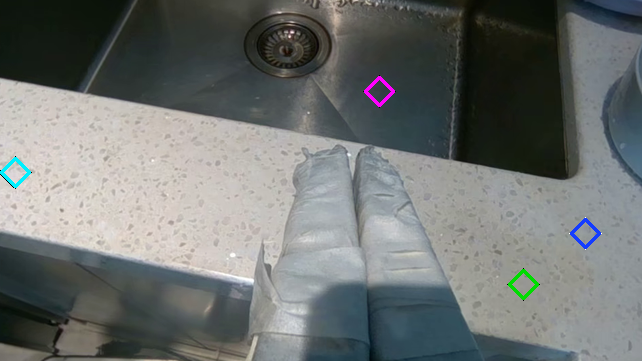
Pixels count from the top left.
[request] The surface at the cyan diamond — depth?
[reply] About 25.3 cm
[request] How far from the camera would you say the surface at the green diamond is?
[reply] About 22.9 cm
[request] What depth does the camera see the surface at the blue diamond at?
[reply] About 24.5 cm
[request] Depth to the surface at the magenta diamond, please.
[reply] About 57.7 cm
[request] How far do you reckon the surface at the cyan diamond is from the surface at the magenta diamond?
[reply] About 42.9 cm
